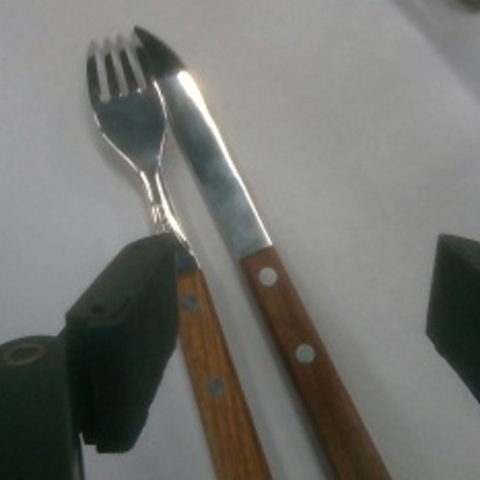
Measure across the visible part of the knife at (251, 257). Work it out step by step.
Actual size ≈ 1.3 cm
Edges: (239, 263), (272, 247)
Size in pixels = sqrt((272 - 239)^2 + (263 - 247)^2) = 37 px
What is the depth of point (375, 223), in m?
0.167
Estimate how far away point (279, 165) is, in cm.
17.2
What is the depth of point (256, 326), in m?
0.155
